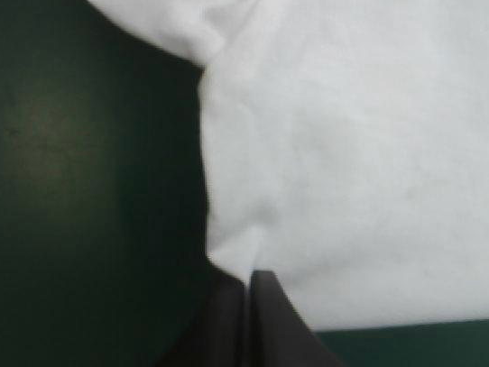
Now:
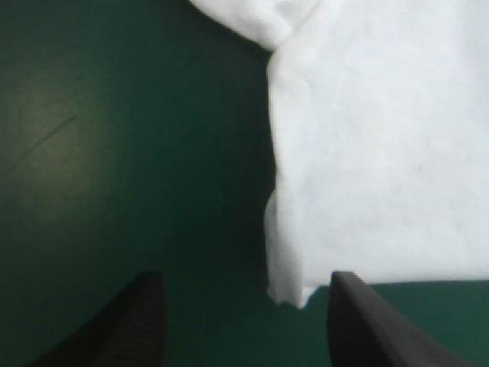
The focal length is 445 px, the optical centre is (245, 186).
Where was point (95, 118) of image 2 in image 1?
[37, 179]
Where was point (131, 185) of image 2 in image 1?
[88, 246]
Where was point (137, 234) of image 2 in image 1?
[103, 298]
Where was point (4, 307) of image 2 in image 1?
out of view
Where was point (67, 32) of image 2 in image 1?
out of view
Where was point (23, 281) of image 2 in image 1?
out of view
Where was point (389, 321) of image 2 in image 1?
on the gripper
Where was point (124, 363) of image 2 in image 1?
on the gripper
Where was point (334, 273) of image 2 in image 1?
on the gripper
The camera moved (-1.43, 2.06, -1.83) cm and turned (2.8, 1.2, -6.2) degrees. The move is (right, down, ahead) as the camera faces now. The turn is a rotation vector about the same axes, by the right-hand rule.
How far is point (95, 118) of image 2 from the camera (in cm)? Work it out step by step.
In image 1: (37, 179)
Lens distortion: small
Without the rotation = (37, 179) rotated by (-2.8, -1.2, 6.2) degrees = (27, 178)
Parallax in x = 27 - 95 = -68 px
Pixels from centre = 27 - 245 = -218 px
Depth = (focal length * move right - pixels from centre * move ahead) / parallax = (445 * (-1.43) - (-218) * (-1.83)) / (-68) = (-636.35 - 398.94) / (-68) = -1035.29 / (-68) = 15.2 cm
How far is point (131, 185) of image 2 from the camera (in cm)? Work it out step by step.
In image 1: (88, 246)
Lens distortion: small
Without the rotation = (88, 246) rotated by (-2.8, -1.2, 6.2) degrees = (69, 251)
Parallax in y = 251 - 185 = 66 px
Pixels from centre = 251 - 186 = 65 px
Depth = (focal length * move down - pixels from centre * move ahead) / parallax = (445 * 2.06 - 65 * (-1.83)) / 66 = (916.7 - (-118.95)) / 66 = 1035.65 / 66 = 15.7 cm
